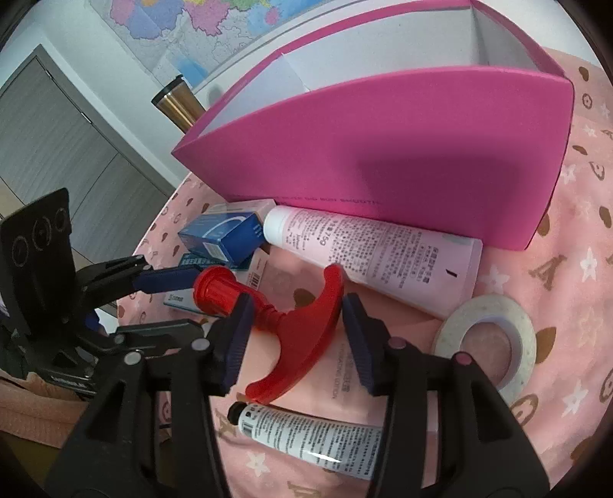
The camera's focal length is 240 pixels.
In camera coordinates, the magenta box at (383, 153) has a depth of 9.3cm.
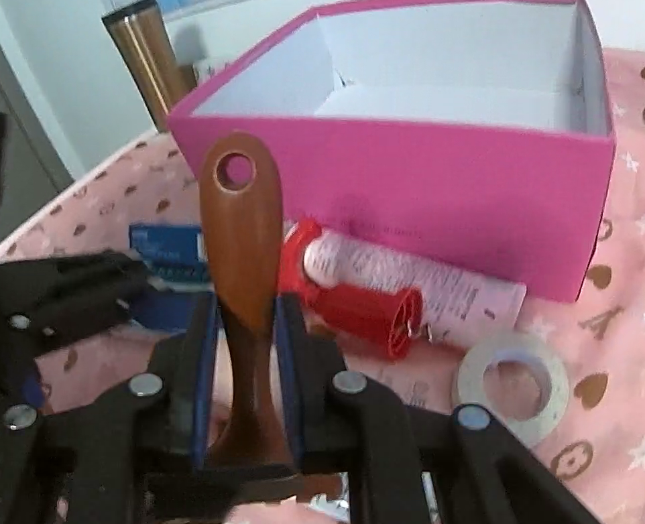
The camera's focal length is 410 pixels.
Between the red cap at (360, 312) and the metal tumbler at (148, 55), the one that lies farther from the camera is the metal tumbler.
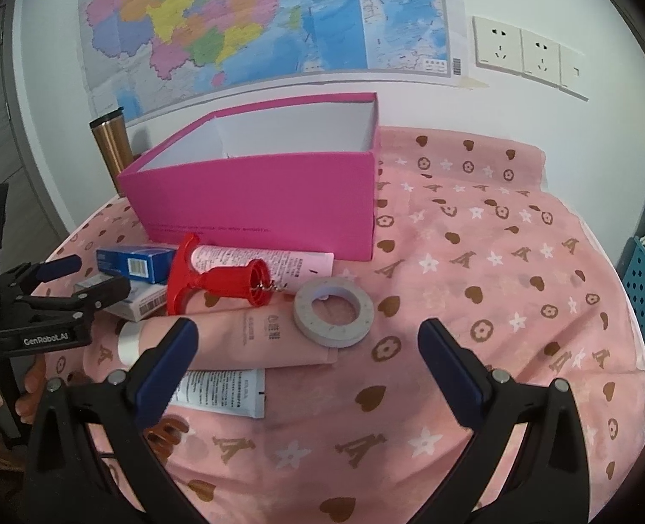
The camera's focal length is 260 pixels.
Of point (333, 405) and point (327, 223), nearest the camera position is point (333, 405).
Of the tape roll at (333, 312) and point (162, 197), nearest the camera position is the tape roll at (333, 312).
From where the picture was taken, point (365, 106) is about 33.7cm away.
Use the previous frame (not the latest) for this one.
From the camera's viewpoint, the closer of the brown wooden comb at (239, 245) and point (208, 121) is the brown wooden comb at (239, 245).
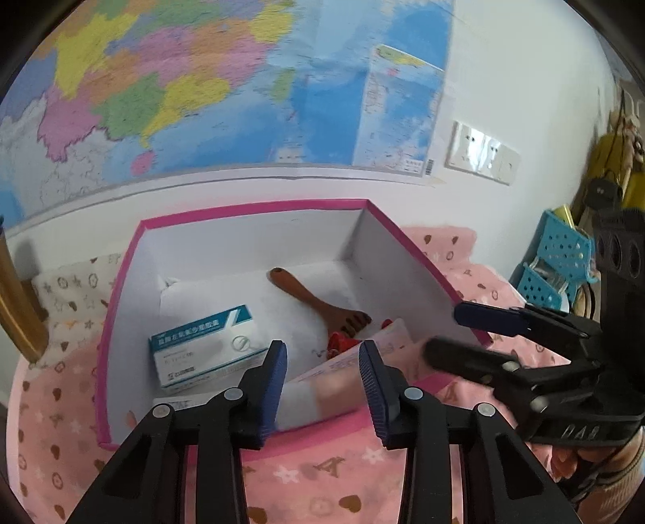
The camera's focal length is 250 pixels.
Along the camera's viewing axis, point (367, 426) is 20.5cm out.
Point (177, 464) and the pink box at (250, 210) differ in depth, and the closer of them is point (177, 464).
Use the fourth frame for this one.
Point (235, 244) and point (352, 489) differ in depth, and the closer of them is point (352, 489).
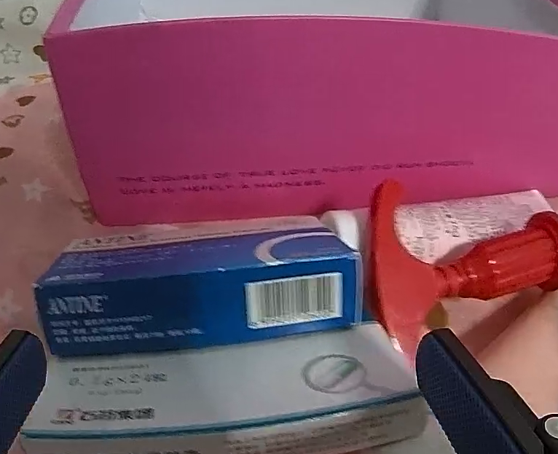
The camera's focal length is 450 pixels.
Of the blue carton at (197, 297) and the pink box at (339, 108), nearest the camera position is the blue carton.
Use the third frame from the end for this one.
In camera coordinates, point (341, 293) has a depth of 20.5cm.
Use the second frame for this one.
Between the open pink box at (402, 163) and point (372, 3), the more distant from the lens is point (372, 3).
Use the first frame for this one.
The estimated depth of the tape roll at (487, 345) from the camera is 7.8cm.
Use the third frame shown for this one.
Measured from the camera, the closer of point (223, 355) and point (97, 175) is point (223, 355).
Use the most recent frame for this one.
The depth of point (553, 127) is 20.3cm.
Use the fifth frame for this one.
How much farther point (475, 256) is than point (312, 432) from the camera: 5.6cm.
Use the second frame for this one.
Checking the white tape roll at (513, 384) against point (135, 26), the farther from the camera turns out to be point (135, 26).
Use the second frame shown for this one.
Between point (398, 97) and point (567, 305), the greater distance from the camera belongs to point (398, 97).
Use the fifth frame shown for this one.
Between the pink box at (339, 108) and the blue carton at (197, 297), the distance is 9.7cm.
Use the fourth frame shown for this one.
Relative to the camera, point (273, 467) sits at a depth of 16.8cm.
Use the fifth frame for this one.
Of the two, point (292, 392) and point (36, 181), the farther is point (36, 181).
